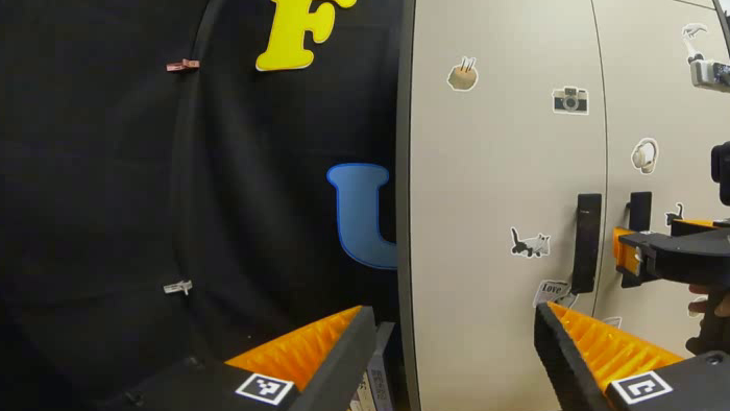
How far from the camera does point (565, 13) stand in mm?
322

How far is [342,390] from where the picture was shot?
11.3 centimetres

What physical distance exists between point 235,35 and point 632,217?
105.2 cm

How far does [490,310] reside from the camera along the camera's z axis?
1.382 ft

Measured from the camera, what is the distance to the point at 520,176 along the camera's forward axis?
1.239ft

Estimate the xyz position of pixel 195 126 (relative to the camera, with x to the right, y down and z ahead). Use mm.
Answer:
(-497, -219, 851)

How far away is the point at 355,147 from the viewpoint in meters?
0.860

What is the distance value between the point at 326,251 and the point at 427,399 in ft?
1.743

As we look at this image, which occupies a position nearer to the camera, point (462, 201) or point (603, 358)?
point (603, 358)

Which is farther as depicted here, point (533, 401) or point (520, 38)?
point (533, 401)

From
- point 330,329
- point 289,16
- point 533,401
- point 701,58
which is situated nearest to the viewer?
point 330,329

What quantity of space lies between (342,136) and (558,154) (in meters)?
0.595

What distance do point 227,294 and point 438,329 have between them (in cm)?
74.0

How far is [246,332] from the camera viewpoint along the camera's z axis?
98.3 centimetres

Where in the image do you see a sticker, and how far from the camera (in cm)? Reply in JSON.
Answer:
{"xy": [552, 290], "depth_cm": 39.1}

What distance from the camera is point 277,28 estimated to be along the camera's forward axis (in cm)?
82.3

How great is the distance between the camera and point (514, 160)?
0.376 meters

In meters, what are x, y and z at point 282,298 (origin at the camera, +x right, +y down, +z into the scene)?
(-0.264, 0.319, 0.970)
